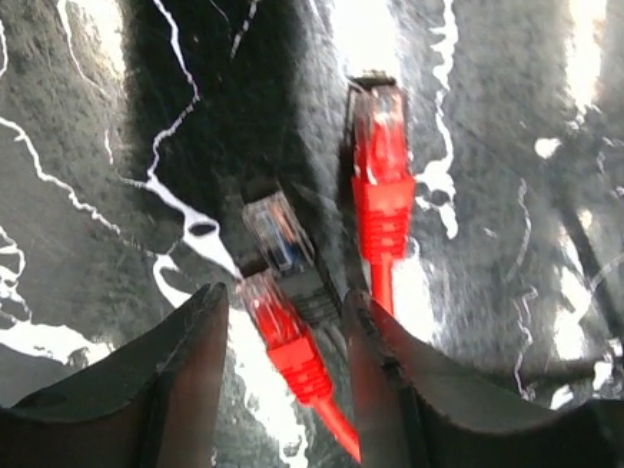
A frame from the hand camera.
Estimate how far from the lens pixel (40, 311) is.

Roughly 6.4 inches from the viewpoint.

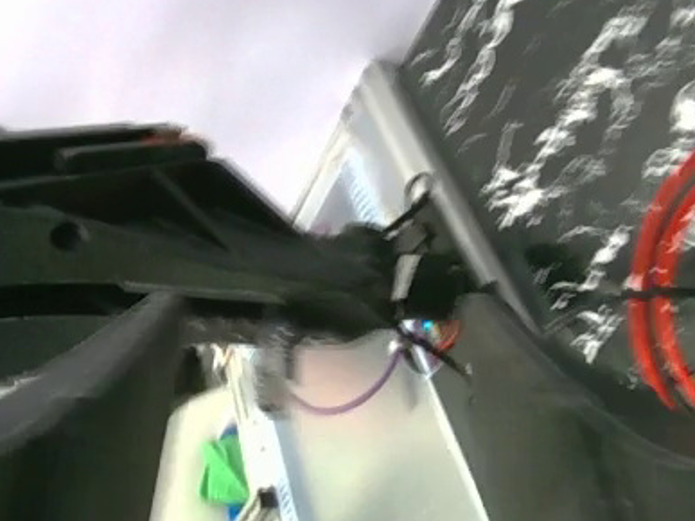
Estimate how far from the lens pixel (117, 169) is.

Roughly 8.2 inches from the viewpoint.

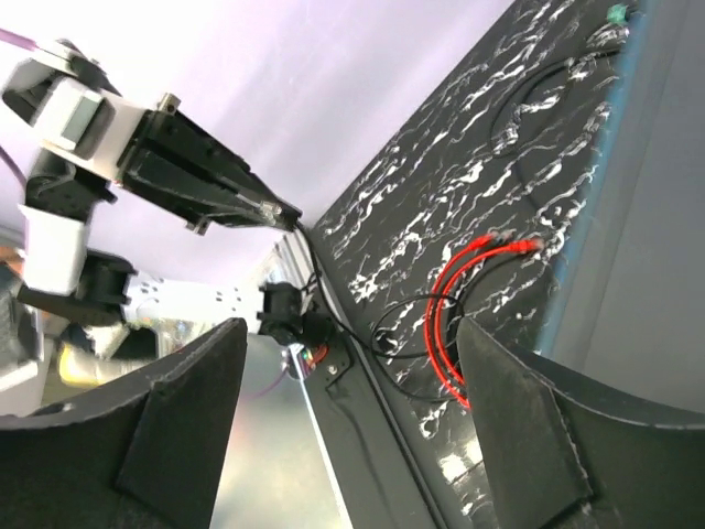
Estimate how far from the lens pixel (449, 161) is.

Roughly 28.9 inches from the viewpoint.

